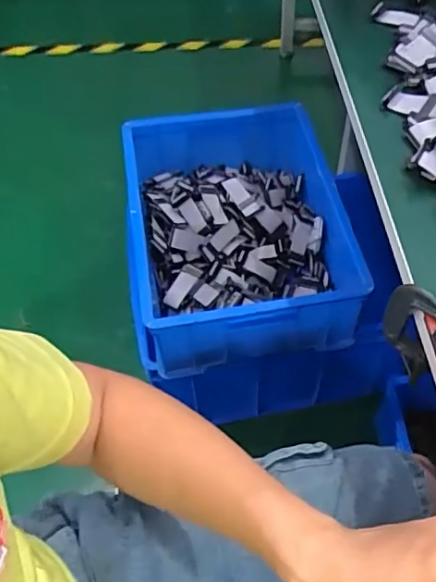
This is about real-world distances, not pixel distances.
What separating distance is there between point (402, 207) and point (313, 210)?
50.5 centimetres

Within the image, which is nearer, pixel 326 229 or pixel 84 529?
pixel 84 529

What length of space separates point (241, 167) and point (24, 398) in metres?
0.919

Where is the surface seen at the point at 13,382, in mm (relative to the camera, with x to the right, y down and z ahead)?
(-128, 58, 373)

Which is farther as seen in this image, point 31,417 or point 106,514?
point 106,514

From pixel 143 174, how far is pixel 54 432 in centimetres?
92.1

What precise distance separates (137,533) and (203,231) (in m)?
0.648

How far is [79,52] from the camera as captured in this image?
2.343m

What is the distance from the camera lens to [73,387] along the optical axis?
42.8 centimetres

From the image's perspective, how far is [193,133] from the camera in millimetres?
1168

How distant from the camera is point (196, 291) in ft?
3.320

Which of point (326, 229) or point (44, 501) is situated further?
point (326, 229)

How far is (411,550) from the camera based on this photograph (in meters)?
0.298

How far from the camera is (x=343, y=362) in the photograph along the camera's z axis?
1.117 m

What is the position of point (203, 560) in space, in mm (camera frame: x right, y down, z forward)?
(-12, 231, 491)

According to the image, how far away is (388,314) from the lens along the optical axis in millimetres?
511

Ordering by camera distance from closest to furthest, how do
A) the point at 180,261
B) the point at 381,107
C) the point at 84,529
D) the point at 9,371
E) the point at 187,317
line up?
the point at 9,371 → the point at 84,529 → the point at 381,107 → the point at 187,317 → the point at 180,261

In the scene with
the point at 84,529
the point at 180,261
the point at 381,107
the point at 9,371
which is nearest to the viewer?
the point at 9,371

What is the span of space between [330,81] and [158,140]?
1290 mm

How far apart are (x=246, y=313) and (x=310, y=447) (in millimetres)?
266

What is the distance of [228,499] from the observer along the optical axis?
0.387 metres

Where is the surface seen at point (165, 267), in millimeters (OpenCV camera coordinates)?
(-93, -42, 1057)

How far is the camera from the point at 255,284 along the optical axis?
3.394 feet
